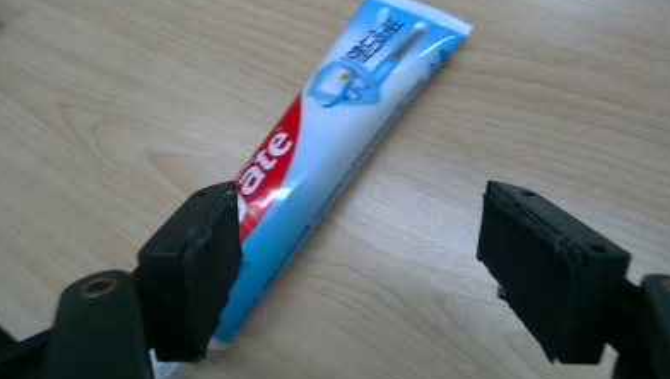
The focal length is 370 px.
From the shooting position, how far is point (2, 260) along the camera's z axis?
0.179m

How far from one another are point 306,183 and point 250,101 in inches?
3.07

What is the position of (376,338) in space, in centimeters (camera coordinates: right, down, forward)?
(1.7, 6.1, 15.3)

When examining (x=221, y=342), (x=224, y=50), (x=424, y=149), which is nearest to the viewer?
(x=221, y=342)

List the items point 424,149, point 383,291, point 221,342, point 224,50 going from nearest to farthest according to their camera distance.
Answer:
point 221,342, point 383,291, point 424,149, point 224,50

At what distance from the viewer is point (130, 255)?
0.174 m

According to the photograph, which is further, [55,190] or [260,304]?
[55,190]

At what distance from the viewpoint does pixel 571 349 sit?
6.8 cm

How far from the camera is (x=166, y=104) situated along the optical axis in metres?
0.203

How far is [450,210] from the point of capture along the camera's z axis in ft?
0.554

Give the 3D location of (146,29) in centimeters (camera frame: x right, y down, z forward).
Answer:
(-11.7, -9.9, 22.5)

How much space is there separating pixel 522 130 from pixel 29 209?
9.86 inches

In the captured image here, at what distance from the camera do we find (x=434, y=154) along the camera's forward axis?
17.9 cm

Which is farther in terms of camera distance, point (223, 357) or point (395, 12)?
point (395, 12)

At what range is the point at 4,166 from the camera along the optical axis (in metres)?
0.199

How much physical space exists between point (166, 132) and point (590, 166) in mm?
209

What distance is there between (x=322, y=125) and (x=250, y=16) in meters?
0.111

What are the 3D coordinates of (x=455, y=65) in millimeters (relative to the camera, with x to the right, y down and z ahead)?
(63, -65, 195)

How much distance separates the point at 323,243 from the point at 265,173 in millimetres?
44

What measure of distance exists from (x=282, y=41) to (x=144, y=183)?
109 millimetres

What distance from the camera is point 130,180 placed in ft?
0.617

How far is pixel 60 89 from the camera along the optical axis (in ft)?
0.705

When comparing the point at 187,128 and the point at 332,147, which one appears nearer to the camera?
the point at 332,147
